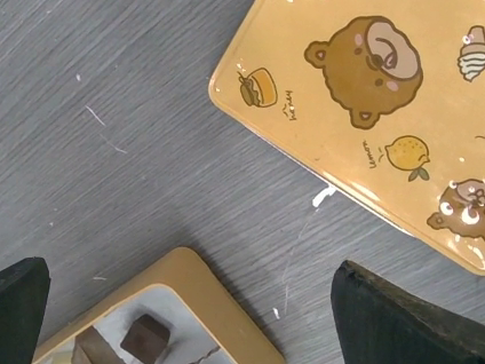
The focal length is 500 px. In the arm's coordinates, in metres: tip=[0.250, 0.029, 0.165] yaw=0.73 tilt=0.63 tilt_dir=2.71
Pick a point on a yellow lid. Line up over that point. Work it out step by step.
Yellow lid: pixel (448, 100)
Spot straight below the gripper: (261, 163)
Gap right in the picture ~ 0.094 m
Gap up in the picture ~ 0.041 m
Picture right, in the arm's axes = (cos(yaw), sin(yaw)) = (cos(0.73), sin(0.73)) = (0.745, 0.667)
Picture up, in the arm's axes = (-sin(yaw), cos(yaw)) = (-0.667, 0.745)
Move = gap right * picture right + gap up * picture up = 0.094 * (0.745, 0.667) + 0.041 * (-0.667, 0.745) = (0.043, 0.093) m
New position = tip + move = (0.250, 0.029) + (0.043, 0.093) = (0.293, 0.122) m
Distance to move = sqrt(0.043**2 + 0.093**2) = 0.102 m
Already lined up (within 0.02 m)? 0.102 >= 0.02, so no
